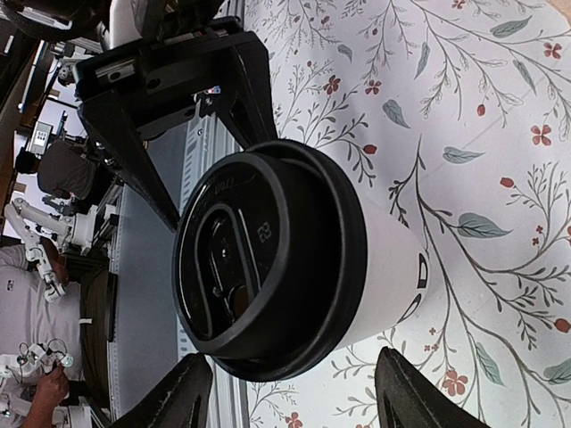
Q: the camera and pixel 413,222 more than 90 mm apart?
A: Yes
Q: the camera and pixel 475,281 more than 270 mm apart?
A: No
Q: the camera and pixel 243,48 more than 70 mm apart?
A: Yes
